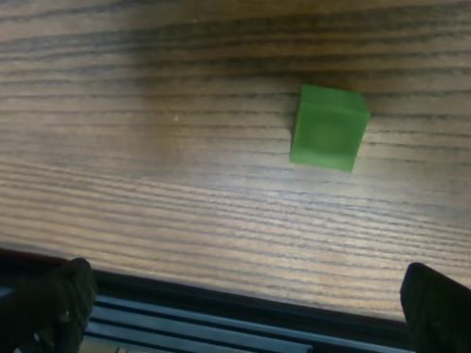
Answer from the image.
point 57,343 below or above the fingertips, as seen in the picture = below
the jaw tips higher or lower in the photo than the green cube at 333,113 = lower
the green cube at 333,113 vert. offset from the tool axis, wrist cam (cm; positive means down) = -4
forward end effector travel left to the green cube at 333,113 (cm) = 5
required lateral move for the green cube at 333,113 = right
